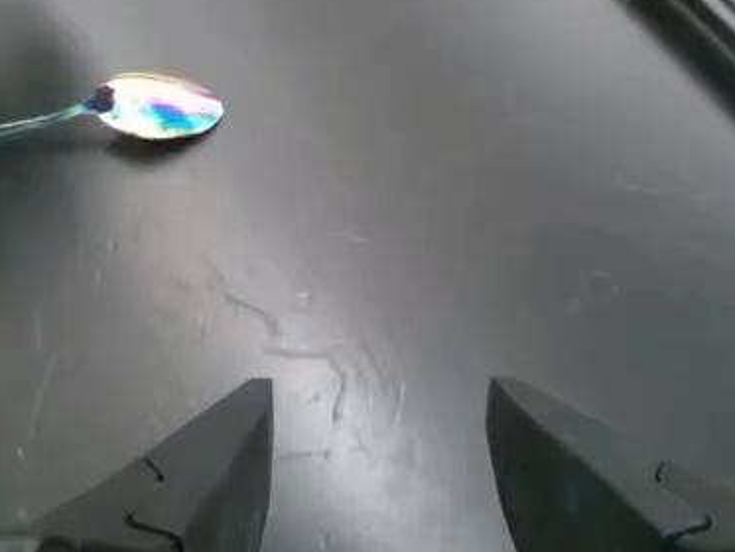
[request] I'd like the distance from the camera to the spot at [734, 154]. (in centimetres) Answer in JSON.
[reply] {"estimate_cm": 31}
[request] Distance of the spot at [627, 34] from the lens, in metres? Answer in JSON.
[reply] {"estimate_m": 0.34}
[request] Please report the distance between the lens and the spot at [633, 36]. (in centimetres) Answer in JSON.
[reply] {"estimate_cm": 34}
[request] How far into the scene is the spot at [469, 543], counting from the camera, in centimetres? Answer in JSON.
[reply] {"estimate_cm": 22}
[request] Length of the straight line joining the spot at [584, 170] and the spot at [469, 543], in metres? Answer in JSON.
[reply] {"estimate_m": 0.17}
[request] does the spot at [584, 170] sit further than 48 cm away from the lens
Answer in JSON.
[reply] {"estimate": false}
